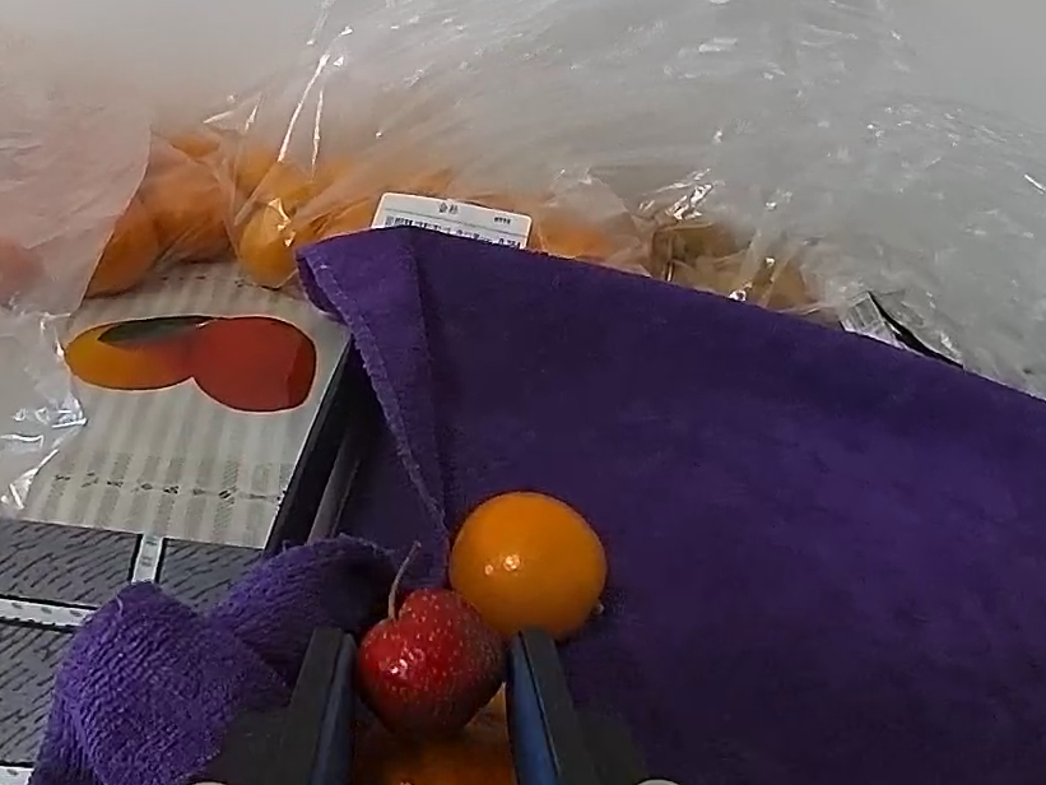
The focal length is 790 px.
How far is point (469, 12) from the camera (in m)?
0.276
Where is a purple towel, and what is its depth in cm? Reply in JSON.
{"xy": [856, 543], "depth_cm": 21.8}
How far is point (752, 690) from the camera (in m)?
0.170
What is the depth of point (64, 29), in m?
0.301
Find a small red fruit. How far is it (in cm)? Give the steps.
Position in the image: (431, 663)
Edges: (378, 716), (476, 613)
Size in pixels = √((476 - 378)² + (716 - 613)²) = 142 px
Physical size ≈ 2.1 cm
Depth = focal length · physical size / size in pixels = 790 · 2.1 / 142 = 11.7 cm
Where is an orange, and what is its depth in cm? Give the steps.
Position in the image: (523, 560)
Edges: (475, 510), (585, 621)
Size in pixels = √((585 - 475)² + (621 - 510)²) = 156 px
Physical size ≈ 3.4 cm
Depth = focal length · physical size / size in pixels = 790 · 3.4 / 156 = 17.2 cm
